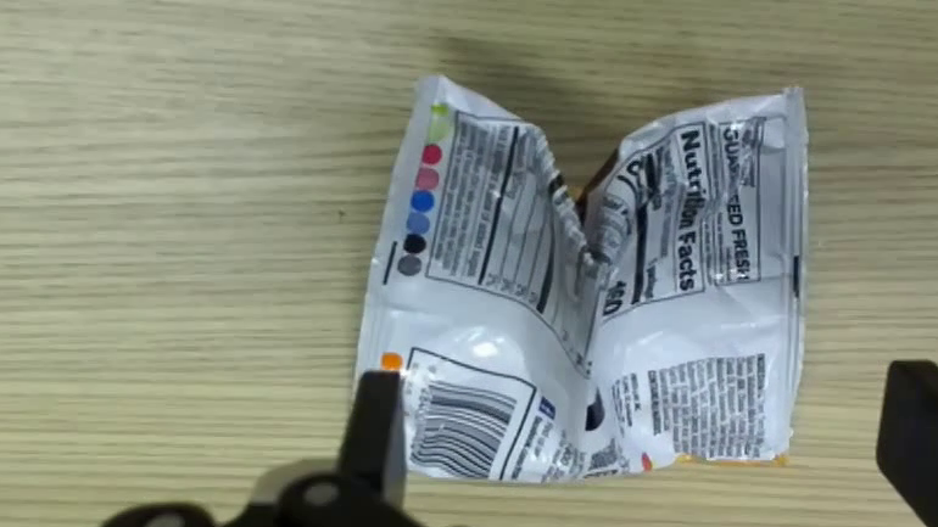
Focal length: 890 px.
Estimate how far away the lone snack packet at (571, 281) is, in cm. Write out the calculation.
Actual size: about 11.1 cm
Opposite edges: (371, 275), (802, 290)
Apparent size = sqrt((802 - 371)^2 + (290 - 275)^2) = 431 px
Distance = focal length * actual size / apparent size = 890 * 11.1 / 431 = 22.9 cm
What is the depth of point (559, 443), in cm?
23.9
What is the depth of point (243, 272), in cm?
24.8
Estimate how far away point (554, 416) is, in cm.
23.7
